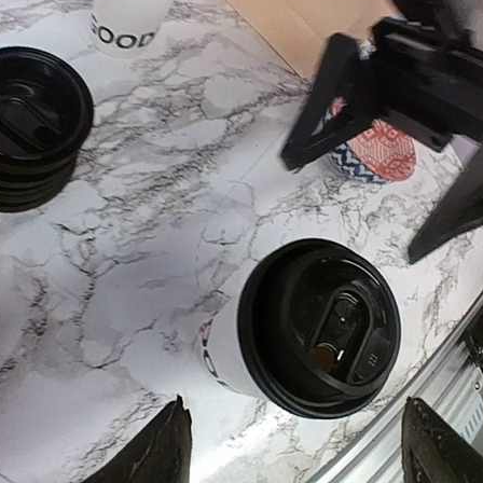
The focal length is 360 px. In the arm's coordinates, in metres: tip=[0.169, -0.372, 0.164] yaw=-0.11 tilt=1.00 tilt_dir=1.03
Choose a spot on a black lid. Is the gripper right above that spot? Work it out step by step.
Black lid: pixel (23, 106)
Spot straight below the gripper: (167, 400)
Offset right in the picture ≈ -0.130 m
Offset up in the picture ≈ 0.151 m
Picture right, in the arm's axes = (cos(yaw), sin(yaw)) = (cos(-0.11), sin(-0.11)) = (0.994, -0.110)
Picture up, in the arm's axes = (-sin(yaw), cos(yaw)) = (0.110, 0.994)
Move = offset right * picture right + offset up * picture up = -0.130 * (0.994, -0.110) + 0.151 * (0.110, 0.994) = (-0.113, 0.164) m
Target = tip + move = (0.169, -0.372) + (-0.113, 0.164) = (0.056, -0.208) m
Length of the move = sqrt((-0.113)^2 + 0.164^2) = 0.199 m
Lined up (within 0.02 m)? 0.199 >= 0.02, so no
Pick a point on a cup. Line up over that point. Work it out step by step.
Cup: pixel (308, 342)
Spot straight below the gripper: (167, 400)
Offset right in the picture ≈ 0.027 m
Offset up in the picture ≈ 0.029 m
Picture right, in the arm's axes = (cos(yaw), sin(yaw)) = (cos(-0.11), sin(-0.11)) = (0.994, -0.110)
Picture up, in the arm's axes = (-sin(yaw), cos(yaw)) = (0.110, 0.994)
Move = offset right * picture right + offset up * picture up = 0.027 * (0.994, -0.110) + 0.029 * (0.110, 0.994) = (0.030, 0.026) m
Target = tip + move = (0.169, -0.372) + (0.030, 0.026) = (0.199, -0.346) m
Length of the move = sqrt(0.030^2 + 0.026^2) = 0.040 m
Lined up before the move (within 0.02 m)? 0.040 >= 0.02, so no
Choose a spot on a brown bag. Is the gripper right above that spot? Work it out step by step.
Brown bag: pixel (297, 5)
Spot straight below the gripper: (167, 400)
Offset right in the picture ≈ 0.064 m
Offset up in the picture ≈ 0.396 m
Picture right, in the arm's axes = (cos(yaw), sin(yaw)) = (cos(-0.11), sin(-0.11)) = (0.994, -0.110)
Picture up, in the arm's axes = (-sin(yaw), cos(yaw)) = (0.110, 0.994)
Move = offset right * picture right + offset up * picture up = 0.064 * (0.994, -0.110) + 0.396 * (0.110, 0.994) = (0.107, 0.387) m
Target = tip + move = (0.169, -0.372) + (0.107, 0.387) = (0.276, 0.015) m
Length of the move = sqrt(0.107^2 + 0.387^2) = 0.402 m
Lined up (within 0.02 m)? 0.402 >= 0.02, so no
